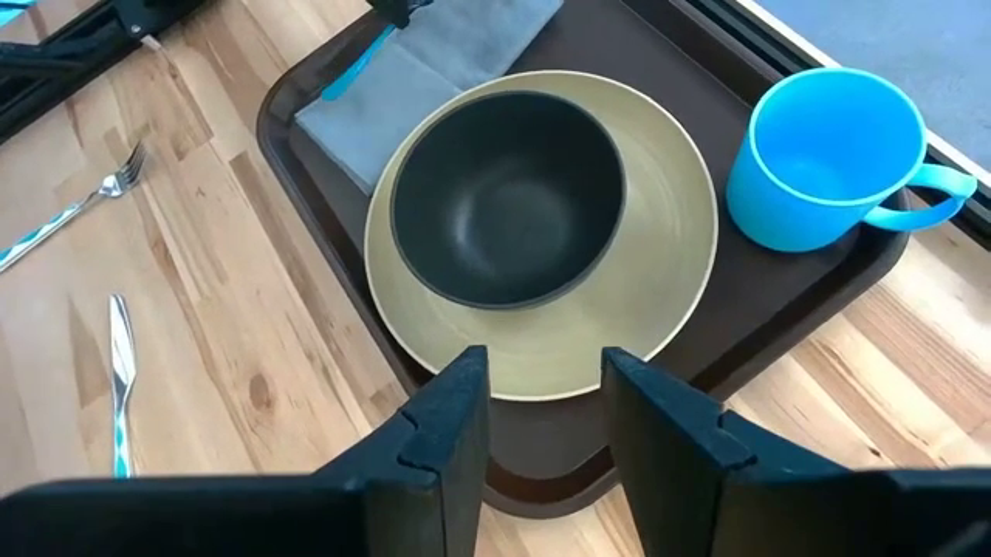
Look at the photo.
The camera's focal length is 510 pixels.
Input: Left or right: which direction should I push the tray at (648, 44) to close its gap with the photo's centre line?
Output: left
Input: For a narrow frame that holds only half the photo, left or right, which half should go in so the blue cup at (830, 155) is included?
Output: right
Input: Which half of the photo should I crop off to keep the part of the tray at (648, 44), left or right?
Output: left
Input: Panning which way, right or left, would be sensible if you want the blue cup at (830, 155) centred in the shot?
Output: right
